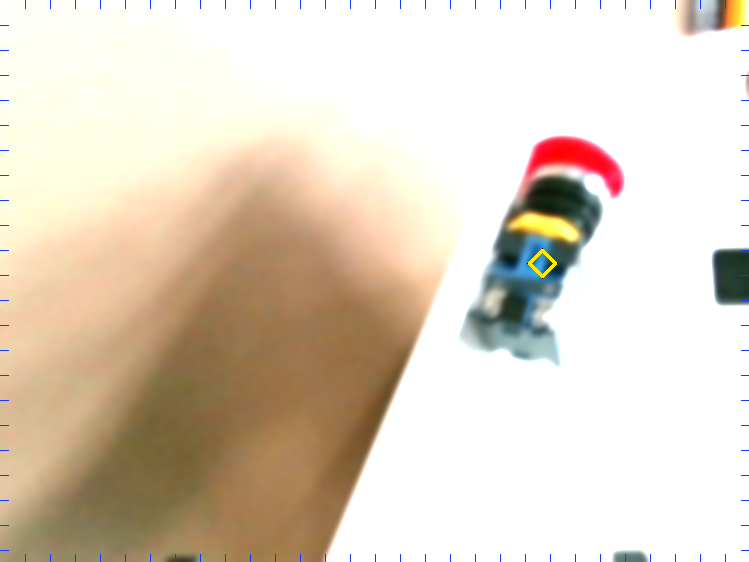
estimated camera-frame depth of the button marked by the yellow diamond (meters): 0.253
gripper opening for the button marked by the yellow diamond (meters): 0.033
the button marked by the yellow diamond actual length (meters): 0.092
